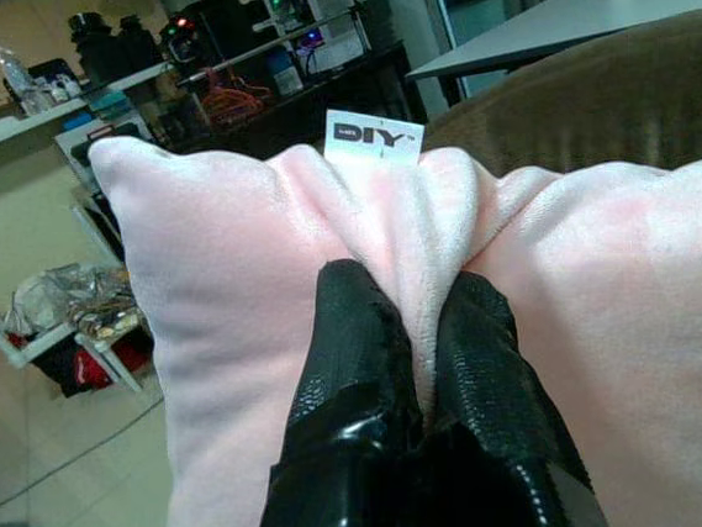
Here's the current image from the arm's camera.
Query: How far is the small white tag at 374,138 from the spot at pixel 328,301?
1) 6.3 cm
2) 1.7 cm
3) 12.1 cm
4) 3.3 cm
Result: 1)
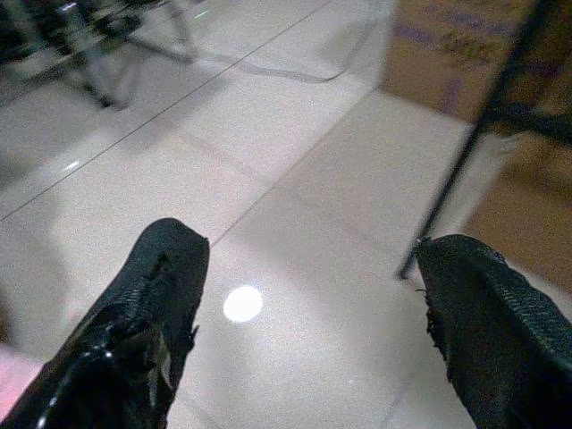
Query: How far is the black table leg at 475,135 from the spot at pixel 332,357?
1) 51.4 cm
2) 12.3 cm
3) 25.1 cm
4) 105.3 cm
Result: 1)
